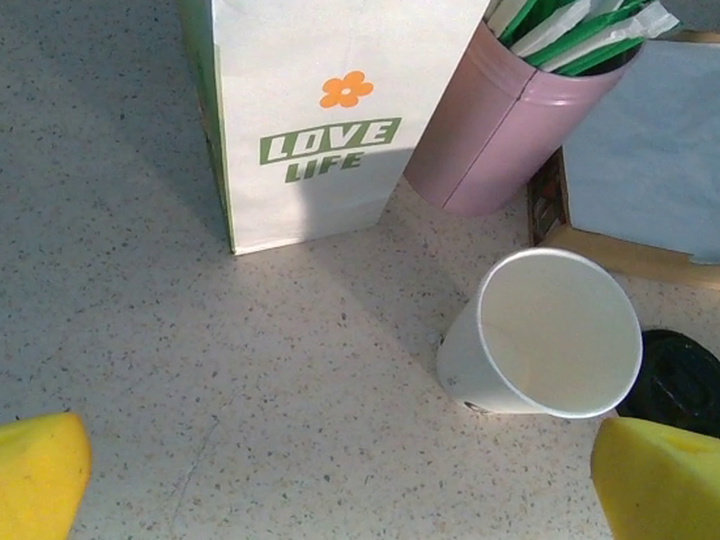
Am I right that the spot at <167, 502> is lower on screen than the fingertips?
yes
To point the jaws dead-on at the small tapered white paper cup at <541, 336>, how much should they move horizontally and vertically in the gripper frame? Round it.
right by 0.13 m; down by 0.13 m
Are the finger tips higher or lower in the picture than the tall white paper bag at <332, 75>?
lower
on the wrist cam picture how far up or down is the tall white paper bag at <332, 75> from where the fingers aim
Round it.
up by 0.04 m
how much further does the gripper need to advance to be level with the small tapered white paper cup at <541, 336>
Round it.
0.21 m
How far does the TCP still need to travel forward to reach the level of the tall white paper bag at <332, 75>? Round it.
0.16 m
